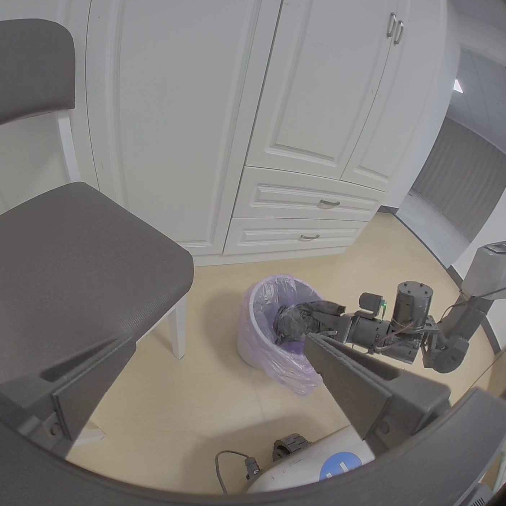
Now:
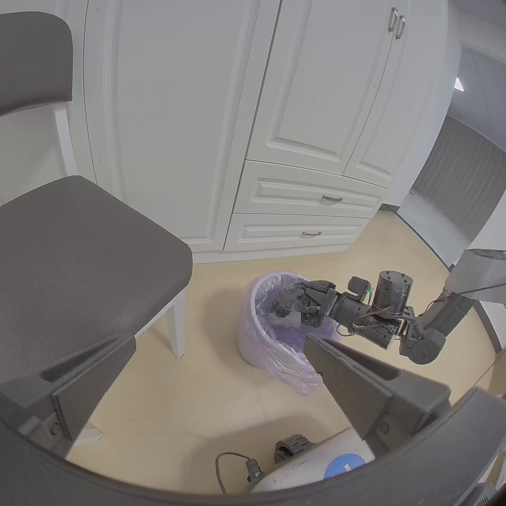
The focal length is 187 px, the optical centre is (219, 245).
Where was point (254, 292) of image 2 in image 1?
[252, 296]
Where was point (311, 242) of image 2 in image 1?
[309, 245]
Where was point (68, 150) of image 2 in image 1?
[71, 156]
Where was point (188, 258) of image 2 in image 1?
[189, 265]
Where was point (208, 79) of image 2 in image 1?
[208, 87]
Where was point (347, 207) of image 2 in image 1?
[344, 210]
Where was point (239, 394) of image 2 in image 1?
[238, 394]
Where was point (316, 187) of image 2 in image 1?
[314, 192]
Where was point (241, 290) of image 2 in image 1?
[240, 293]
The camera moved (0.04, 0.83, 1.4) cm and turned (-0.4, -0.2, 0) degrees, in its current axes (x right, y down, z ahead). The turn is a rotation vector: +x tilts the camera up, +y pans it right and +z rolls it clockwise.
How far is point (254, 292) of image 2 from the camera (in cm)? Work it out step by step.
Match in image 1: (252, 296)
Lens distortion: small
Corrected for the turn = (252, 296) rotated by (0.4, 0.2, 0) degrees = (253, 295)
Parallax in y = 295 - 292 = 3 px, too small to triangulate
Depth by eye ≈ 42.9 cm
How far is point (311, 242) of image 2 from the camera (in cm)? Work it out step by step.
Match in image 1: (309, 245)
Lens distortion: too large to triangulate
Depth by eye ≈ 83.5 cm
